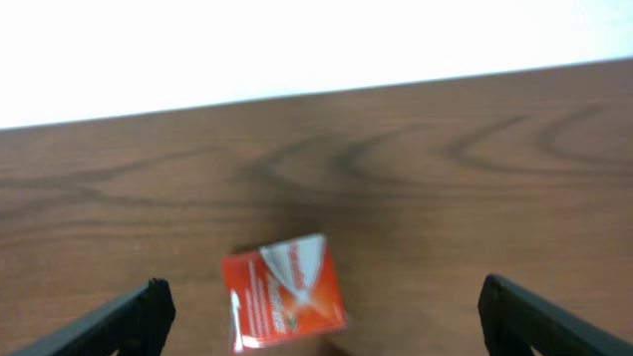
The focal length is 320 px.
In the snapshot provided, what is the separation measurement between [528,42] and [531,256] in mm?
220

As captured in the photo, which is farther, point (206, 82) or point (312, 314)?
point (206, 82)

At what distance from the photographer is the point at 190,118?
0.376 m

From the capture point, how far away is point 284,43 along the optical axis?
12.46 inches

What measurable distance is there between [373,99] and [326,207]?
0.143 m

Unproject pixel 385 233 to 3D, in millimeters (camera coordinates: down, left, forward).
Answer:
(50, -61, 288)

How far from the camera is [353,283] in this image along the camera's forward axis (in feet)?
0.880

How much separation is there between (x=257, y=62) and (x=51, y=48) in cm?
19.2

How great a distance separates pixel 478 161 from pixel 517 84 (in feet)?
0.394

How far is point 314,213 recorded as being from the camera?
30.3 centimetres

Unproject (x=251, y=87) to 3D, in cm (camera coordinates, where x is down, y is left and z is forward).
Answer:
(-10.1, 7.2, 36.3)

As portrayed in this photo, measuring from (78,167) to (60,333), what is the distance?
1.192ft

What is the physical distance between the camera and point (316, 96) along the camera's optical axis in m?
0.376

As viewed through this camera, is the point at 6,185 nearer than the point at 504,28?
No

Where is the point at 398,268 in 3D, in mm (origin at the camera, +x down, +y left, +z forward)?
(76, -69, 271)

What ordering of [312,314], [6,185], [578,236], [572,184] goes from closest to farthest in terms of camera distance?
[312,314] < [578,236] < [572,184] < [6,185]

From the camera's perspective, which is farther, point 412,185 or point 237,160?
point 237,160

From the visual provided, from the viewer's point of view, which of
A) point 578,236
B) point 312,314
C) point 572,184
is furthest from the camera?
point 572,184

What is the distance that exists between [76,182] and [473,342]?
40.6 cm

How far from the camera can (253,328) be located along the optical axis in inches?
8.89

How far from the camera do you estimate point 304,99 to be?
375mm

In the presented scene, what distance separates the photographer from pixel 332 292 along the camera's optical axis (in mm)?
235

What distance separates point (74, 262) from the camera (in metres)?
0.298
